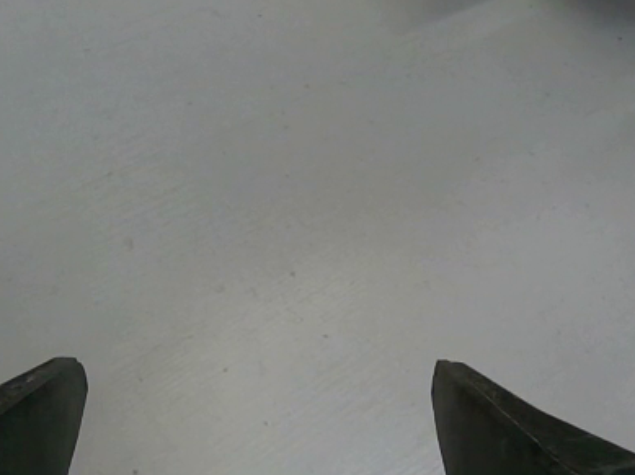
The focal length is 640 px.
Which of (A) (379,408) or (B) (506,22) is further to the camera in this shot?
(B) (506,22)

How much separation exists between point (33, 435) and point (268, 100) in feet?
0.981

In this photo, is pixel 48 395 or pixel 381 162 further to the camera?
pixel 381 162

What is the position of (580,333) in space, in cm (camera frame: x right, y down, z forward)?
(15.6, 5.8, 38.5)

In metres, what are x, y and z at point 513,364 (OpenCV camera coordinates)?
(0.112, 0.073, 0.367)

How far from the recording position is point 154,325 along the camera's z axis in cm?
32.5

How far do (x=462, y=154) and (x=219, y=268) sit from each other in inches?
6.70

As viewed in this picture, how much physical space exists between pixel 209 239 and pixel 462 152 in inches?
6.64

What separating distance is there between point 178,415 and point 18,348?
3.38 inches

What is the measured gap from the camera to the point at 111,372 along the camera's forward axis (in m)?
0.311

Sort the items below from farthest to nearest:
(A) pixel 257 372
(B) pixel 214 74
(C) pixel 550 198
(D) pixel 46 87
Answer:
(C) pixel 550 198 > (B) pixel 214 74 > (D) pixel 46 87 > (A) pixel 257 372

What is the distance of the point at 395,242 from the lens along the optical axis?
14.81 inches

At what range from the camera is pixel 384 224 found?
1.242 feet

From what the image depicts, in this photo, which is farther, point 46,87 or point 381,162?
point 381,162

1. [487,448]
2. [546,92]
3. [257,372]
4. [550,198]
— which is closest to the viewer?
[487,448]

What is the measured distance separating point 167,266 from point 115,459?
102 millimetres

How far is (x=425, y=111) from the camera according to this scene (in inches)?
16.29

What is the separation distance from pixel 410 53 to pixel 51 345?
28.2 centimetres

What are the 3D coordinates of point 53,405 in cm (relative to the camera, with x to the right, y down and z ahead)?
(-5.5, 3.5, 12.7)

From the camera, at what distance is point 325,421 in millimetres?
329

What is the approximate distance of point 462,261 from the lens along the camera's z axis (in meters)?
0.382

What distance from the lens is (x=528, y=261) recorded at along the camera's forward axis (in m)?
0.393

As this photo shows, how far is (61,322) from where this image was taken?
31.4cm
